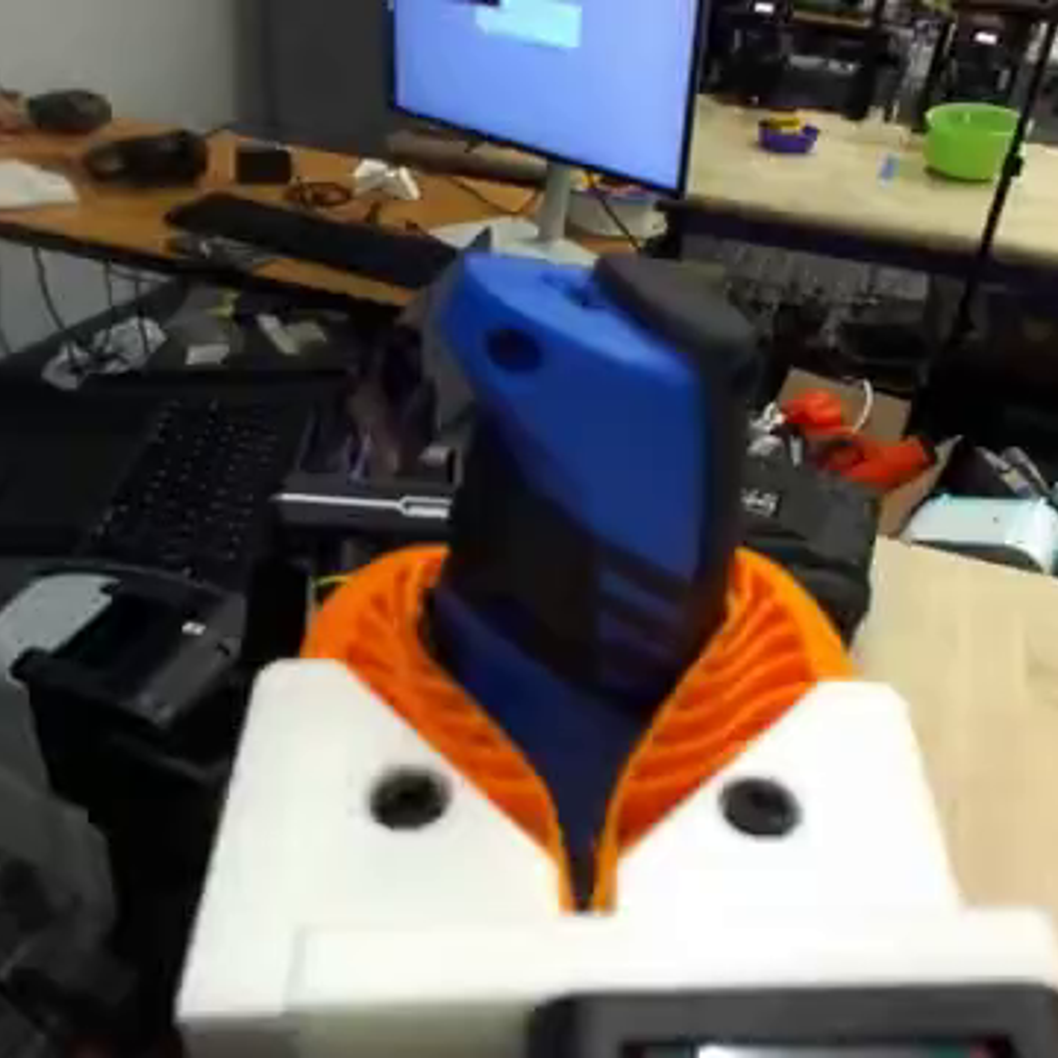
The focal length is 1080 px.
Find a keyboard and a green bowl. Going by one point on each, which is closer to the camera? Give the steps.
Keyboard: pixel (401, 260), depth ≈ 166.1 cm
Green bowl: pixel (968, 127), depth ≈ 237.6 cm
Depths: 166.1 < 237.6
Closer to the camera: keyboard
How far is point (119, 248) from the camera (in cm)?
157.5
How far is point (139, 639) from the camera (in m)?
0.388
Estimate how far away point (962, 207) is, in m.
2.168
